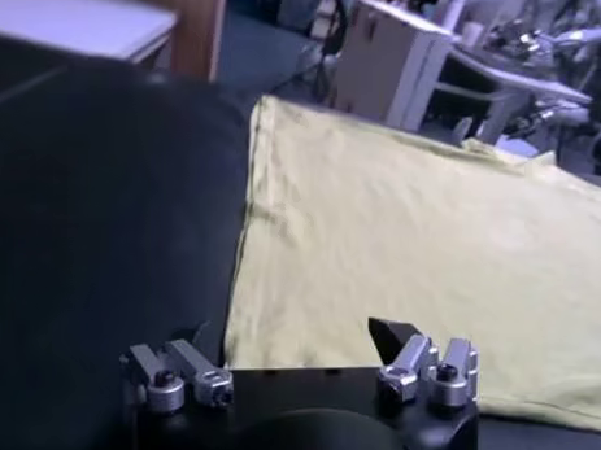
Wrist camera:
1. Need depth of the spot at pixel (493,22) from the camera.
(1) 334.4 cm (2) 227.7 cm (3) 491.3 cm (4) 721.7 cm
2
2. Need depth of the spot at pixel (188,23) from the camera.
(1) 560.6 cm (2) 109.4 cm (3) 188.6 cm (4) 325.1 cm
2
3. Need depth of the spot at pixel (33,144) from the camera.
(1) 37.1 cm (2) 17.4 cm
1
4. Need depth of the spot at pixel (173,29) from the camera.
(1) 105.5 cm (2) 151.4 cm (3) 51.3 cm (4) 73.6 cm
1
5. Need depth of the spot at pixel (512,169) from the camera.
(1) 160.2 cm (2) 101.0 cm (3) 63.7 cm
3
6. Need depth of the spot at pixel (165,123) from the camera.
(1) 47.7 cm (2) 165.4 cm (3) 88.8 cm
1
